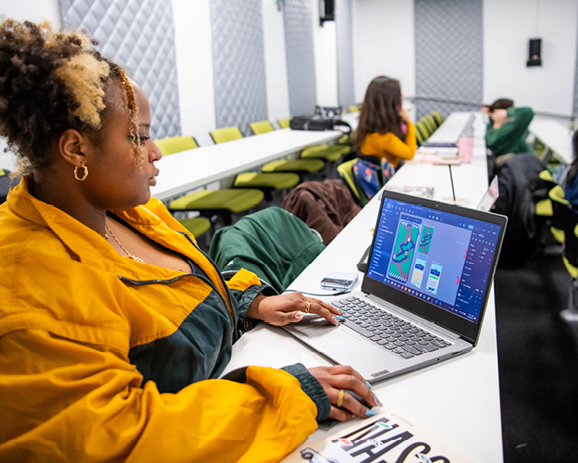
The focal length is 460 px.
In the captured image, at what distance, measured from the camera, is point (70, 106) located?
2.20 feet

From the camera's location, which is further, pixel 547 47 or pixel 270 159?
pixel 547 47

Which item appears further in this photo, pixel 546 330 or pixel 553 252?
pixel 553 252

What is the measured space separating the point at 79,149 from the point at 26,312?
10.0 inches

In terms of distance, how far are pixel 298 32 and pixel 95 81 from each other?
6923 mm

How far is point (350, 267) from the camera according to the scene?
1.48 m

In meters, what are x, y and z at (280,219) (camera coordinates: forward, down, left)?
(1.73, -0.04, 0.03)

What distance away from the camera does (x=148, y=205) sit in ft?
3.73

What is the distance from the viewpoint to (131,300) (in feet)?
2.34

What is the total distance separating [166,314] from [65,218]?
0.23m

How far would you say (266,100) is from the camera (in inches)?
239

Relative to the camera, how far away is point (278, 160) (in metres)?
5.67

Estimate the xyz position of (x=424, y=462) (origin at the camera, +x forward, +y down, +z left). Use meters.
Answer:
(0.67, 0.34, -0.20)

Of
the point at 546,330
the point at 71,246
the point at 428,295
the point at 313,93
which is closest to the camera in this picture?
the point at 71,246

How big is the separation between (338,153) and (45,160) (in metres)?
4.94

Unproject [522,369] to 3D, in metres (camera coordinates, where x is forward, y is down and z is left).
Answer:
(2.17, 0.65, -1.11)

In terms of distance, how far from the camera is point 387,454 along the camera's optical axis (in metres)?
0.68

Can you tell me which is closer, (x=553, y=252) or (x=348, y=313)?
(x=348, y=313)

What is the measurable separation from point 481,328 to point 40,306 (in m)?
0.83

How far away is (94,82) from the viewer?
691 mm

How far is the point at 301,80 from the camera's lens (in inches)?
283

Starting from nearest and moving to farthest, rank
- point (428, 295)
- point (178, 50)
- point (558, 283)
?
point (428, 295)
point (558, 283)
point (178, 50)

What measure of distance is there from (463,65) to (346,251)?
31.1ft
